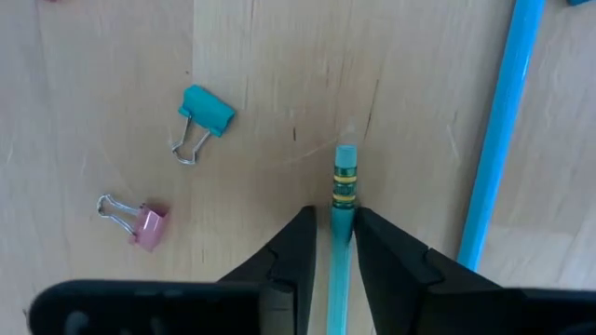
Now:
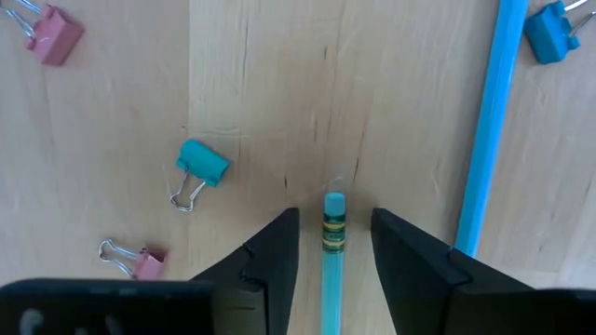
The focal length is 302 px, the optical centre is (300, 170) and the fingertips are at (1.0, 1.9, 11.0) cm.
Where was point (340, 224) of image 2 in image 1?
[351, 178]
